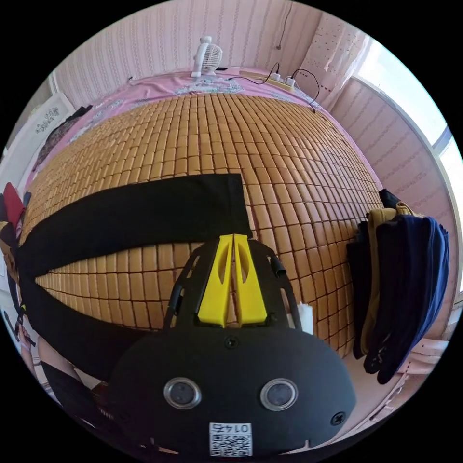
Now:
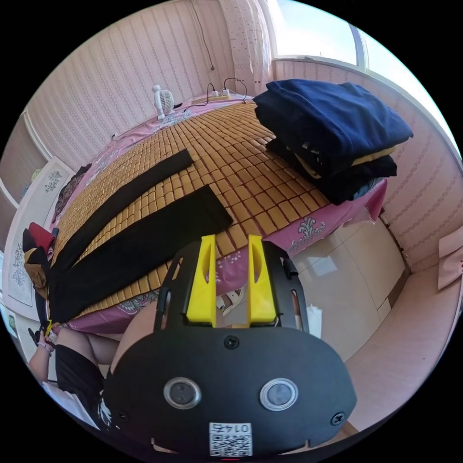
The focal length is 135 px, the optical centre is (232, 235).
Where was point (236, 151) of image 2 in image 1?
[313, 244]
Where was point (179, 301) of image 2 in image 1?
on the gripper
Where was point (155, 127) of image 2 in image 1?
[182, 85]
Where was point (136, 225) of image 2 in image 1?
[130, 333]
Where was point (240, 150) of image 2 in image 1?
[320, 246]
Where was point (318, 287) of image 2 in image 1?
hidden
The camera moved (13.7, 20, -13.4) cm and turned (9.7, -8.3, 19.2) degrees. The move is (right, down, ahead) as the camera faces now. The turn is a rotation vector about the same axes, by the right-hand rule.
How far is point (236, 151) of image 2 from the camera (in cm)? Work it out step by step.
In image 1: (313, 244)
Lens distortion: too large to triangulate
Depth by eye ~ 29.2 cm
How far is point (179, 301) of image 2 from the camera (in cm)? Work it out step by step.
In image 1: it moves with the camera, so can't triangulate
Depth by eye ~ 6.3 cm
